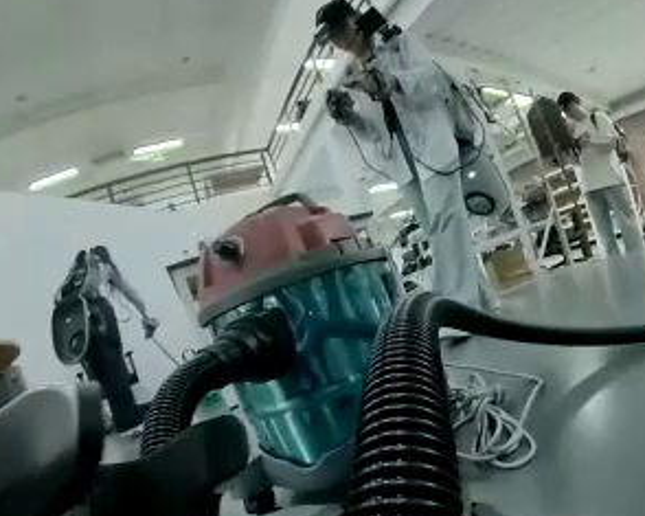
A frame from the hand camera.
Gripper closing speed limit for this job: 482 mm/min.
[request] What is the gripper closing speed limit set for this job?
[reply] 482 mm/min
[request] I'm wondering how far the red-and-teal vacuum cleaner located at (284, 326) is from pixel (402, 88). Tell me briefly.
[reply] Approximately 1228 mm.
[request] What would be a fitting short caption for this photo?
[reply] Vacuum cleaner on a workshop floor with people nearby
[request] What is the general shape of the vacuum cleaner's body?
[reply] It is roughly cylindrical, like a rounded drum.
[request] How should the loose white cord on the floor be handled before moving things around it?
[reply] Gather it up gently and keep it clear so that it doesn't snag or get tangled.
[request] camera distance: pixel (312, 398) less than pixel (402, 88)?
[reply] yes
